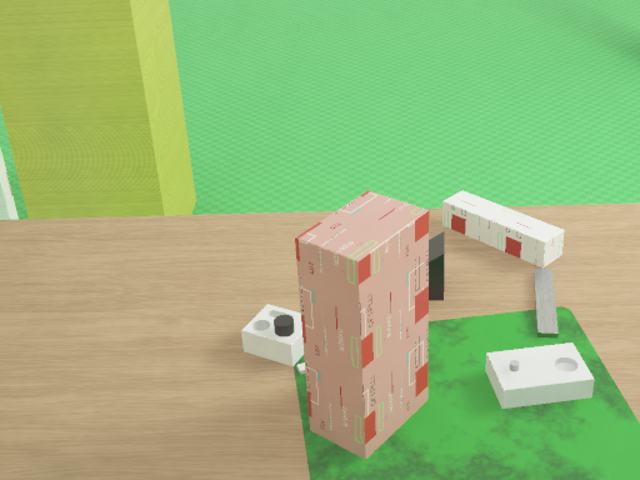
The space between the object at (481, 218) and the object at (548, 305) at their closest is 1 cm.
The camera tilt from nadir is 59 deg.
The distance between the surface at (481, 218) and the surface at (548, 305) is 17 cm.
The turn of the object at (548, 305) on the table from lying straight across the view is 81 deg.
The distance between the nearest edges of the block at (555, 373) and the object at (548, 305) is 4 cm.
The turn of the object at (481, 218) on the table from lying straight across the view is 47 deg.
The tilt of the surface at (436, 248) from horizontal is 34 deg.
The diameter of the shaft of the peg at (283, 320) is 2 cm.
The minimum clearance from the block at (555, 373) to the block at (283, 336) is 20 cm.
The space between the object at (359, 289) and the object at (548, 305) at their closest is 17 cm.
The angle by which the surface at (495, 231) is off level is 90 deg.
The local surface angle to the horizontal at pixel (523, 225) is 1 deg.
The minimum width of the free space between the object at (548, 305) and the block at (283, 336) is 25 cm.
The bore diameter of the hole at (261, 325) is 2 cm.
